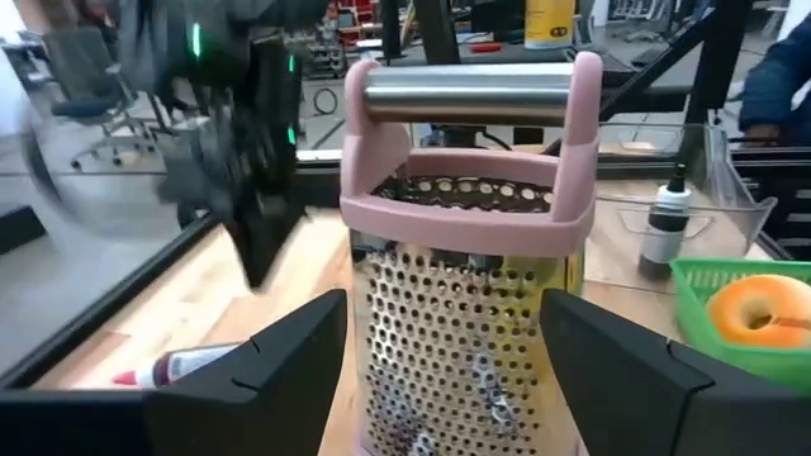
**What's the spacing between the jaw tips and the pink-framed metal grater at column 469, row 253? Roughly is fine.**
6 cm.

